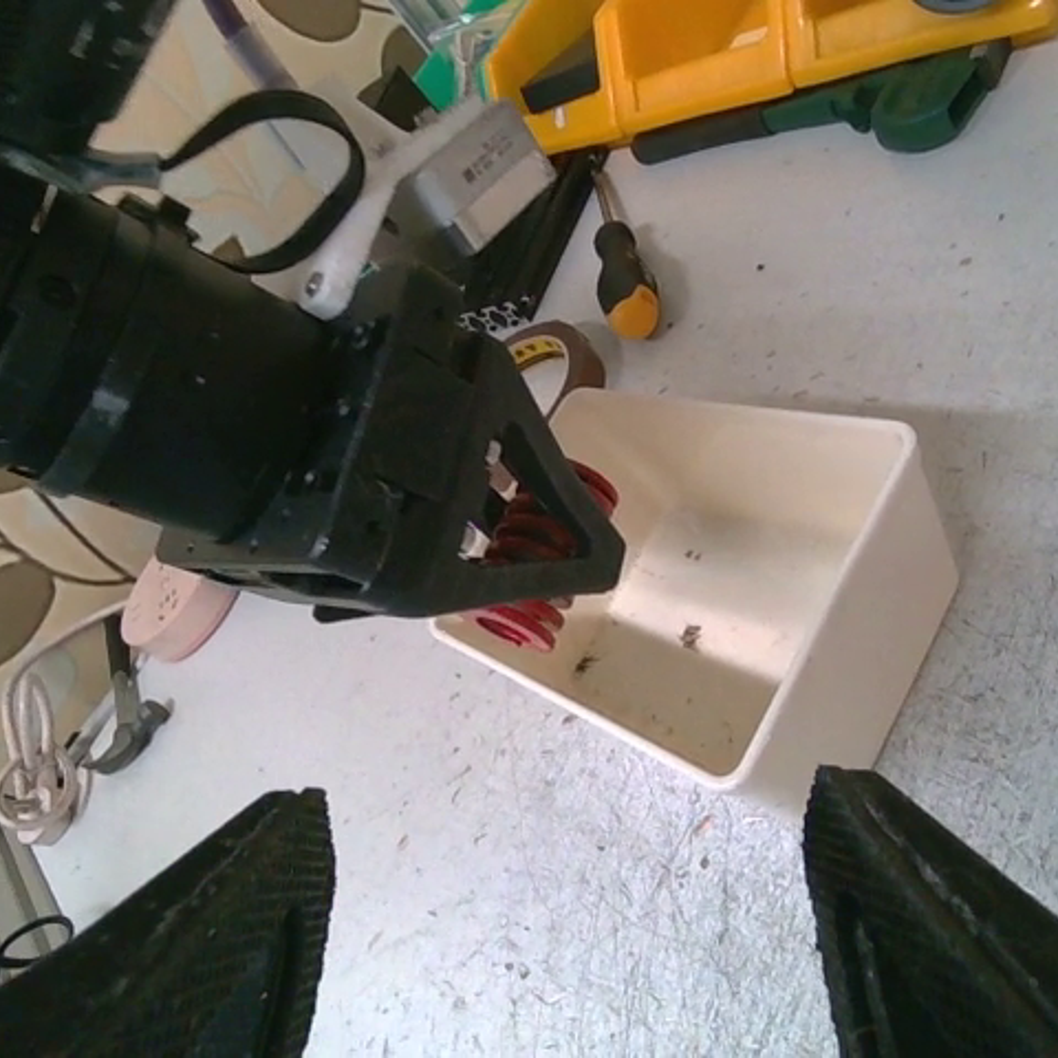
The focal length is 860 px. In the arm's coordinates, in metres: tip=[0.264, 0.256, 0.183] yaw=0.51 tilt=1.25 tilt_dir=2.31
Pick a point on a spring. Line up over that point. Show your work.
Spring: at (534, 627)
Going straight down, the gripper lands at: (987, 1055)
Error right in the image ≈ -0.065 m
Error up in the image ≈ 0.096 m
Image right, in the arm's axes = (cos(yaw), sin(yaw)) = (cos(0.51), sin(0.51)) = (0.873, 0.488)
Image up, in the arm's axes = (-sin(yaw), cos(yaw)) = (-0.488, 0.873)
Move = error right × image right + error up × image up = -0.065 × (0.873, 0.488) + 0.096 × (-0.488, 0.873) = (-0.104, 0.052) m
Goal = tip + move = (0.264, 0.256) + (-0.104, 0.052) = (0.160, 0.308) m
Length of the move = √((-0.104)² + 0.052²) = 0.116 m
Lined up before moving (within 0.02 m)? 0.116 ≥ 0.02, so no
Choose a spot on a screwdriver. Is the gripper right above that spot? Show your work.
Screwdriver: at (622, 265)
Going straight down, the gripper lands at: (987, 1055)
Error right in the image ≈ -0.062 m
Error up in the image ≈ 0.357 m
Image right, in the arm's axes = (cos(yaw), sin(yaw)) = (cos(0.51), sin(0.51)) = (0.873, 0.488)
Image up, in the arm's axes = (-sin(yaw), cos(yaw)) = (-0.488, 0.873)
Move = error right × image right + error up × image up = -0.062 × (0.873, 0.488) + 0.357 × (-0.488, 0.873) = (-0.228, 0.281) m
Goal = tip + move = (0.264, 0.256) + (-0.228, 0.281) = (0.036, 0.537) m
Length of the move = √((-0.228)² + 0.281²) = 0.362 m
Lined up (within 0.02 m)? 0.362 ≥ 0.02, so no
